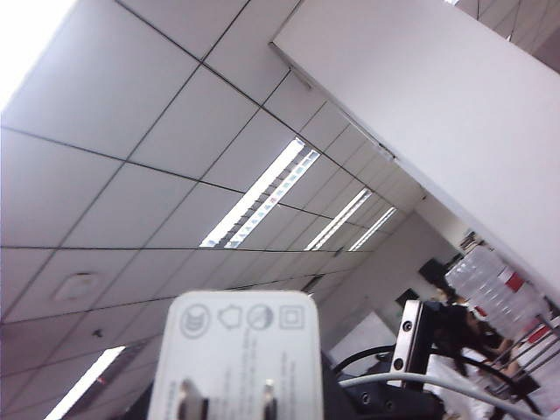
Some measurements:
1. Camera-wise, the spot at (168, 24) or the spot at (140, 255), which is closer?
the spot at (168, 24)
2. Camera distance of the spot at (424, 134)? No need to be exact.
1.6 meters
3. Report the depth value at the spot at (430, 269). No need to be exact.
5.7 meters
